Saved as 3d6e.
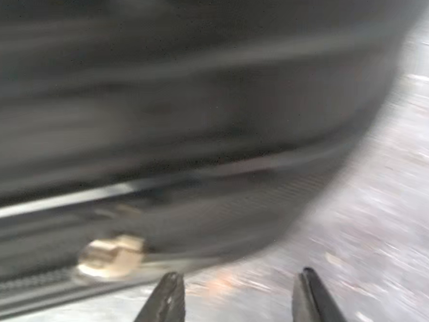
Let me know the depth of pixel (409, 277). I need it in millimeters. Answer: 184 millimeters.
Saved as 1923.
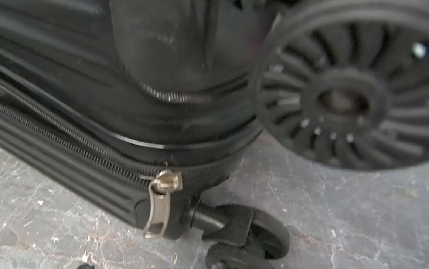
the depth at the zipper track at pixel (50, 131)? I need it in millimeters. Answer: 140 millimeters.
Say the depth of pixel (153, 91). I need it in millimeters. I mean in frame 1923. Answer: 96 millimeters.
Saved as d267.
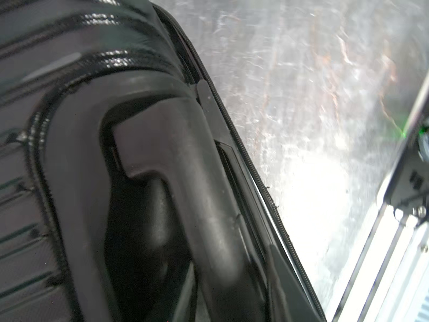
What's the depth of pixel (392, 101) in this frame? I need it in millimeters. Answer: 223 millimeters.
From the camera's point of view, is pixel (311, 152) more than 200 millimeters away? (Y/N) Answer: Y.
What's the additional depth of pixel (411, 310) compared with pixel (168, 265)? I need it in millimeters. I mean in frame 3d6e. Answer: 38 millimeters.
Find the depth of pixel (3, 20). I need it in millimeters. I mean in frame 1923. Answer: 109 millimeters.
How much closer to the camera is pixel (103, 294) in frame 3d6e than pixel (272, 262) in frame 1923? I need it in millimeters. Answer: 39 millimeters.
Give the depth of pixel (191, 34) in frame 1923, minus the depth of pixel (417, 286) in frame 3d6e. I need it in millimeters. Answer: -104 millimeters.
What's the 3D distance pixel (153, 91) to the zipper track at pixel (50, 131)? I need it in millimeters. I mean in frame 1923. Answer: 93 millimeters.
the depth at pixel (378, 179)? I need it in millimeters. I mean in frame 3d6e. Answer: 210 millimeters.
